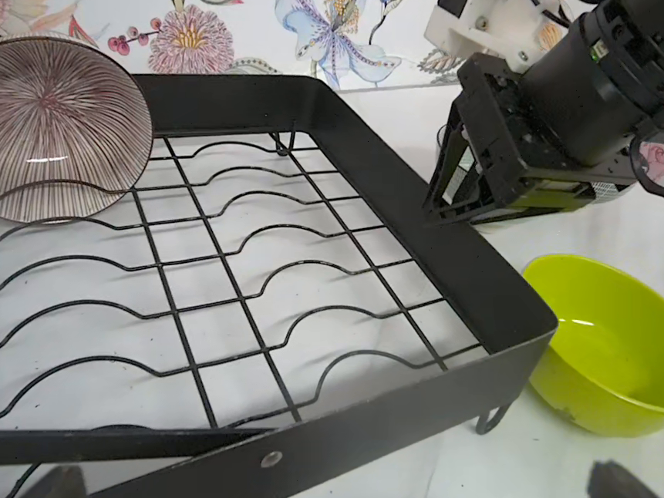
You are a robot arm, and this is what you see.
Prompt: the depth at the pink ribbed bowl at pixel (42, 129)?
Response: 0.343 metres

Prompt: the depth at the dish rack at pixel (419, 225)?
Response: 0.351 metres

Prompt: Does the spot at (276, 364) or the spot at (524, 183) sit farther from the camera?
Response: the spot at (276, 364)

Prompt: Not the pixel distance, the real one: how far is the dish rack at pixel (419, 225) from the spot at (276, 364)?
Response: 0.131 metres

Prompt: Depth check: which is nearer the camera, the spot at (332, 252) or the spot at (546, 330)?
Response: the spot at (546, 330)

Prompt: Is the spot at (196, 245) further away from the camera than the spot at (503, 381)?
Response: yep

